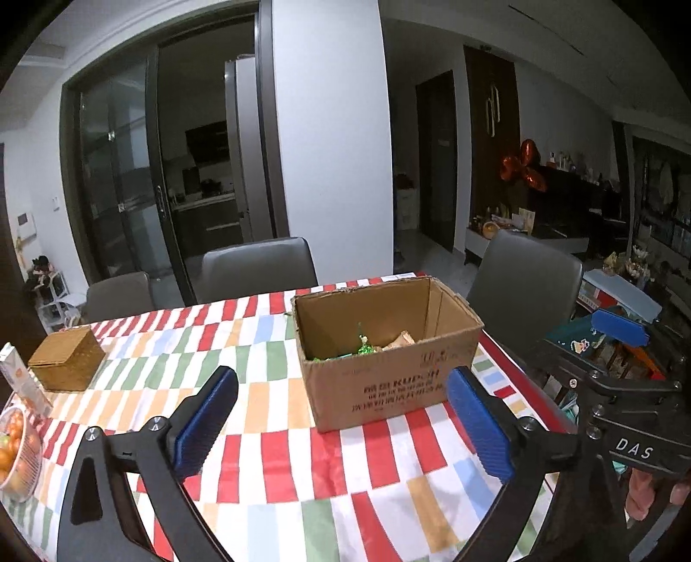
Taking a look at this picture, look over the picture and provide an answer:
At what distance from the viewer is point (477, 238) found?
220.4 cm

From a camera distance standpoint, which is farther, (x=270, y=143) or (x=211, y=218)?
(x=211, y=218)

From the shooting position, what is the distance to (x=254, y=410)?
38.5 cm

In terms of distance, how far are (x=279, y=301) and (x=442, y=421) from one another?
495 millimetres

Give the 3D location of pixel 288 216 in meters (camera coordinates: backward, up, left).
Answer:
(-1.371, 0.417, 0.290)

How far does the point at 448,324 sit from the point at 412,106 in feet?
12.034

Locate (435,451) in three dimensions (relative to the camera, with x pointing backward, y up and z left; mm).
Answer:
(-302, -215, -127)

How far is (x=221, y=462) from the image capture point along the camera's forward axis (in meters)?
0.295

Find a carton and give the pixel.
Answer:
(19, 381)

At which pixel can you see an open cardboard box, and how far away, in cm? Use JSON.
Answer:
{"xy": [401, 381], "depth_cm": 31.3}

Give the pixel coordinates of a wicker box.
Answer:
(67,363)

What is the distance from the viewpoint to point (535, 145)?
1.883m

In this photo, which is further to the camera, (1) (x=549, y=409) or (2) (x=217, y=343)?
(2) (x=217, y=343)

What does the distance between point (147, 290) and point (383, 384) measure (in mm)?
797

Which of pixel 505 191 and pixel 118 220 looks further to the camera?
pixel 505 191

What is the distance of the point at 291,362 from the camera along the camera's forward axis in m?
0.486

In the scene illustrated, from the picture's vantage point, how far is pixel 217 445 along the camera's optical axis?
32.1 centimetres

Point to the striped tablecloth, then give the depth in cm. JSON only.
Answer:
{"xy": [268, 376], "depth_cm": 45.4}

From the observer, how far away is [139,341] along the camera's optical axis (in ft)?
1.800

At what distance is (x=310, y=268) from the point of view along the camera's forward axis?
0.833 metres

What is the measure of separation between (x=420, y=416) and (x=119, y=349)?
2.413ft
